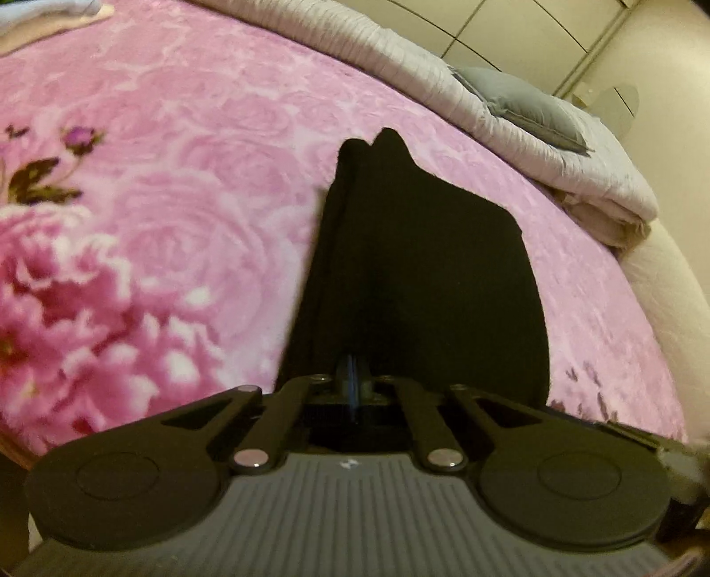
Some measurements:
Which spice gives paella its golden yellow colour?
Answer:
Saffron
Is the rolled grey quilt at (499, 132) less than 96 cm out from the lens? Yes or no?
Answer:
yes
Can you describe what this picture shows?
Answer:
A robot gripper reaches towards a piece of black fabric on a bed with a pink floral cover, with bedding and a pillow along the far side.
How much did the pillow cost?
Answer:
Can't tell from the photo
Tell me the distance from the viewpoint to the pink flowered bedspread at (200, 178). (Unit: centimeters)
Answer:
22.7 cm
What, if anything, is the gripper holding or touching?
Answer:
Possibly the black fabric; contact isn't clear
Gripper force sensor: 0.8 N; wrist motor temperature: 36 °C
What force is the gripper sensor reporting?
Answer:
The gripper force sensor reads 0.8 N.
